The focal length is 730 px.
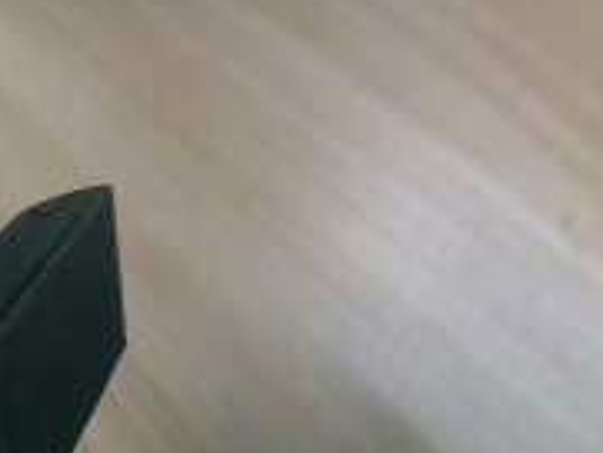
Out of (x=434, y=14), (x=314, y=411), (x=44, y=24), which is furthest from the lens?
(x=434, y=14)

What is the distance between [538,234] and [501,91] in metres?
0.036

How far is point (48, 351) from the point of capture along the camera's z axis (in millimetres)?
75

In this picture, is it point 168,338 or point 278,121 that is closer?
point 168,338

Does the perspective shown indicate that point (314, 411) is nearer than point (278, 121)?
Yes

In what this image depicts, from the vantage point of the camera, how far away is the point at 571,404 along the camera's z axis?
5.58 inches

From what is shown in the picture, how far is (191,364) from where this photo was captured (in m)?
0.132

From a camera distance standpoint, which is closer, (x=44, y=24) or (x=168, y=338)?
(x=168, y=338)

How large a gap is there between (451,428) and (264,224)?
52 mm

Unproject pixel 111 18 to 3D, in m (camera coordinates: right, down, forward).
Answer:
(-0.042, -0.046, 0.157)

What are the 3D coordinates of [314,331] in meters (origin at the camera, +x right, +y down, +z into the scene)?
(0.003, 0.019, 0.139)

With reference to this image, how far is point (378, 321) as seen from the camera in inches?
5.57

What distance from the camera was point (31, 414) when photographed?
0.071 meters

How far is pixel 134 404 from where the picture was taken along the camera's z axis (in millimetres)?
127

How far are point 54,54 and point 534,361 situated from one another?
0.382 ft

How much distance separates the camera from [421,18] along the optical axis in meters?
0.173

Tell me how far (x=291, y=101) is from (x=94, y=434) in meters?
0.077

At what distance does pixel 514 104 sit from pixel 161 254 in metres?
0.089

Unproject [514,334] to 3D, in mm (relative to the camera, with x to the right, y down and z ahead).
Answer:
(43, 21, 145)

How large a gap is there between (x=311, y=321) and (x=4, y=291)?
2.99 inches

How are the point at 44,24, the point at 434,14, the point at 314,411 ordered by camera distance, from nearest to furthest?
the point at 314,411 → the point at 44,24 → the point at 434,14

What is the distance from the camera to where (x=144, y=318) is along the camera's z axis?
134mm

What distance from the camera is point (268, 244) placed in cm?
14.3
